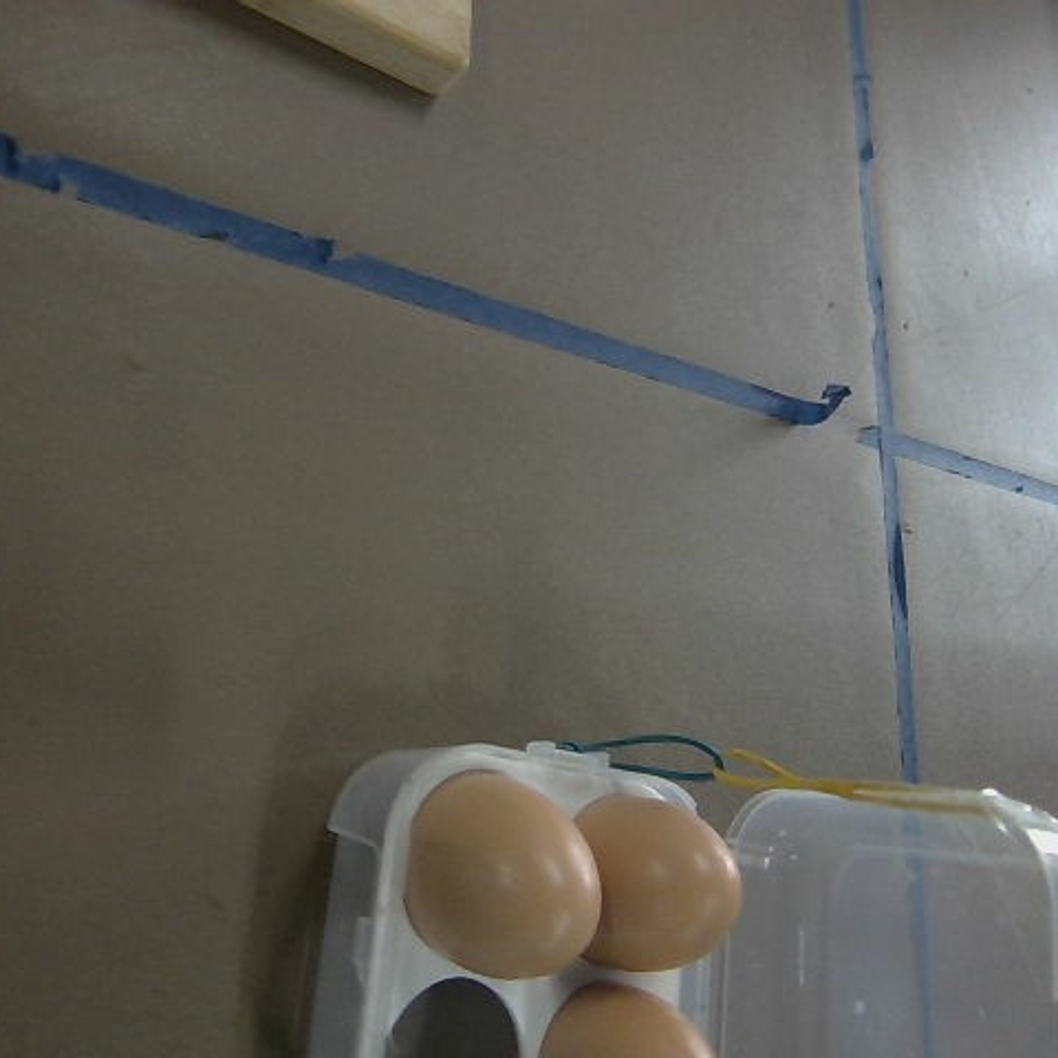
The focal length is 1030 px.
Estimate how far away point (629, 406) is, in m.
0.347
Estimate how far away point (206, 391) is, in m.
0.256
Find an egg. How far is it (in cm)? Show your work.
Position in the image: (501, 871)
Edges: (503, 774), (503, 977)
Size in pixels = 977 − 774 = 203 px
Physical size ≈ 4.5 cm
Depth = focal length × physical size ÷ size in pixels = 1030 × 4.5 ÷ 203 = 22.8 cm
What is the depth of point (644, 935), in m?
0.255
